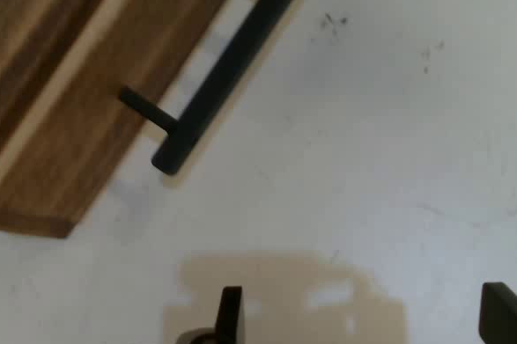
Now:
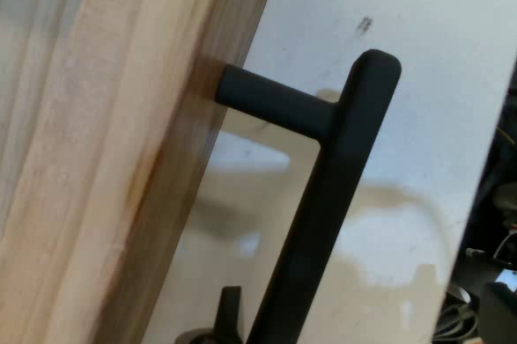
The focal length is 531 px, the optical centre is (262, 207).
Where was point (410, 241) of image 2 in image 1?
out of view
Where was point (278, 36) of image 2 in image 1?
out of view
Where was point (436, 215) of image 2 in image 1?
out of view
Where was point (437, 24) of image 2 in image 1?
out of view
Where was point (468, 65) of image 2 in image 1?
out of view
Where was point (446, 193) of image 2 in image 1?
out of view
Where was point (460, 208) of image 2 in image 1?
out of view
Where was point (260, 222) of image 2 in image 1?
out of view
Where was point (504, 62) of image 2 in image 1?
out of view
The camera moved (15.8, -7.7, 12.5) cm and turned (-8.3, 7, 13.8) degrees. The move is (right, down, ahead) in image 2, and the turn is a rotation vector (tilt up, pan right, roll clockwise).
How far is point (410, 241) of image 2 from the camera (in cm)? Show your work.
In image 1: out of view, so can't triangulate
Depth ≈ 24.1 cm
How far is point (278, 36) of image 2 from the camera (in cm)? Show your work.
In image 1: out of view, so can't triangulate
Depth ≈ 24.0 cm
